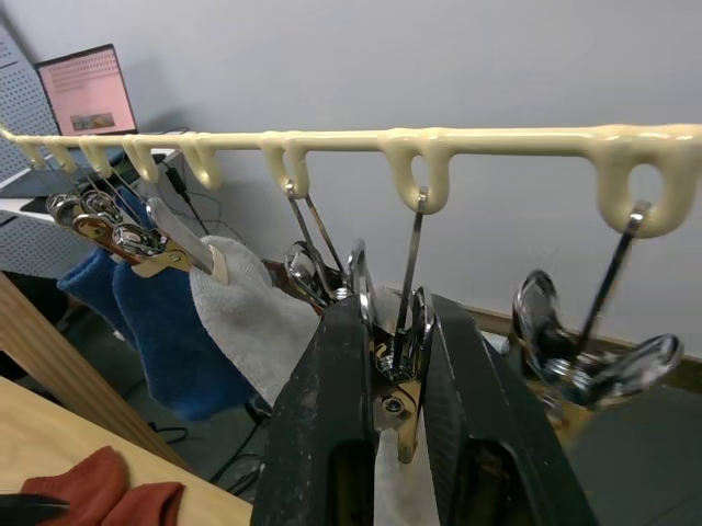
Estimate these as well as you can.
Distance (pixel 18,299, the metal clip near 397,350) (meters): 0.50
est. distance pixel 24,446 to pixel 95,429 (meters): 0.07
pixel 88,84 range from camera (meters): 1.13
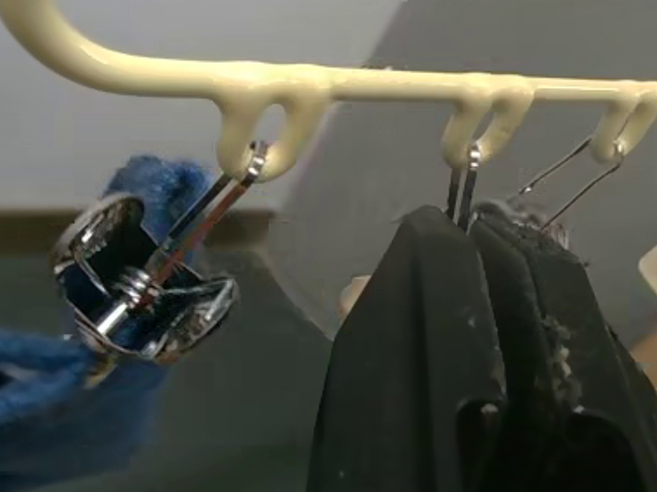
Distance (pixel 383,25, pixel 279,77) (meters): 1.00
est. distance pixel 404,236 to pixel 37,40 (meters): 0.05
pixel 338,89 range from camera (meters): 0.09
